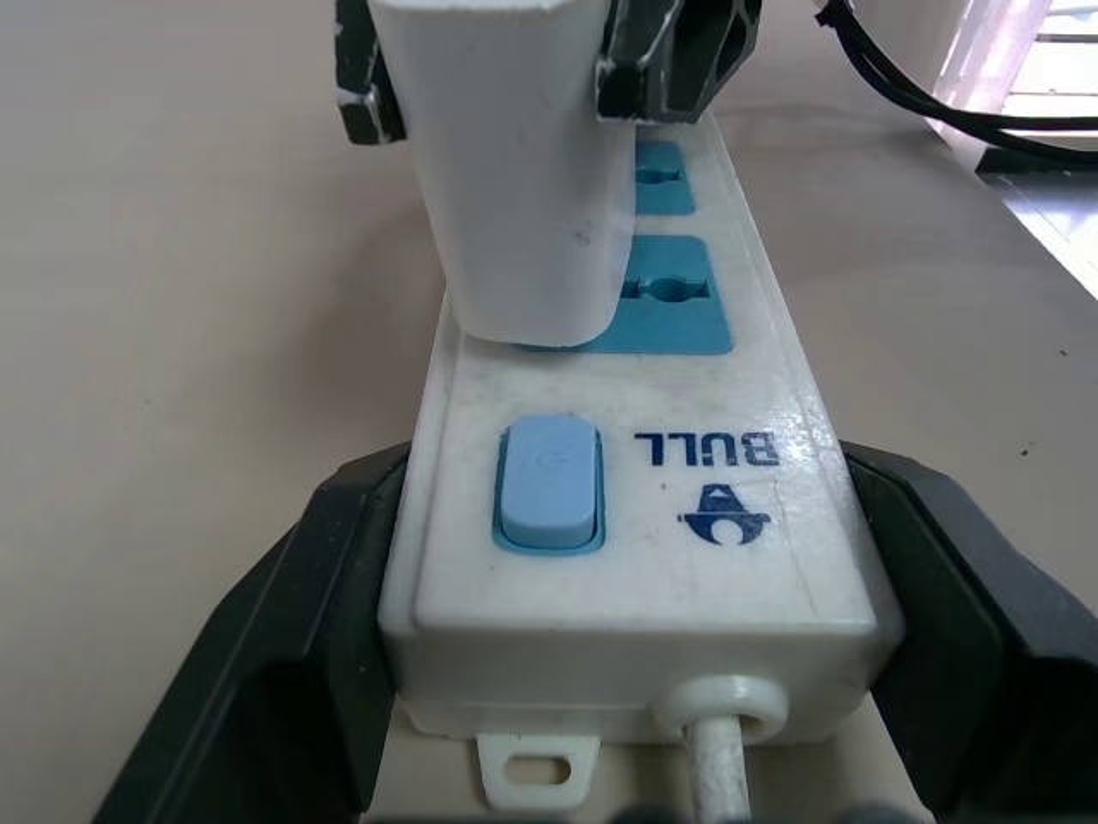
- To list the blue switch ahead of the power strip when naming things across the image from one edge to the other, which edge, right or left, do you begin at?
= left
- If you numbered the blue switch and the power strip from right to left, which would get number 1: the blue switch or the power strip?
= the power strip
